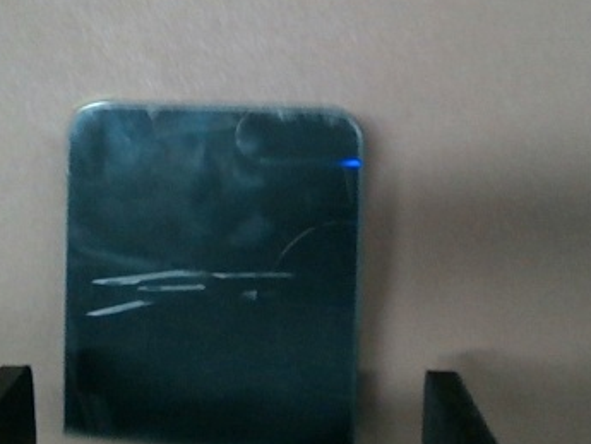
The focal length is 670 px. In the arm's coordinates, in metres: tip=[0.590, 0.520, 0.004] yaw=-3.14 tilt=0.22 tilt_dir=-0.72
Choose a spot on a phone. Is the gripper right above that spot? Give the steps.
Phone: pixel (211, 283)
Spot straight below the gripper: (234, 386)
Offset right in the image: about -0.005 m
Offset up in the image: about 0.026 m
Image right, in the arm's axes = (cos(yaw), sin(yaw)) = (cos(-3.14), sin(-3.14)) = (-1.000, -0.002)
Image up, in the arm's axes = (-sin(yaw), cos(yaw)) = (0.002, -1.000)
Move = offset right * image right + offset up * image up = -0.005 * (-1.000, -0.002) + 0.026 * (0.002, -1.000) = (0.005, -0.026) m
Goal = tip + move = (0.590, 0.520) + (0.005, -0.026) = (0.595, 0.494) m
Length of the move = sqrt(0.005^2 + (-0.026)^2) = 0.026 m
Lined up (within 0.02 m)? 0.026 >= 0.02, so no
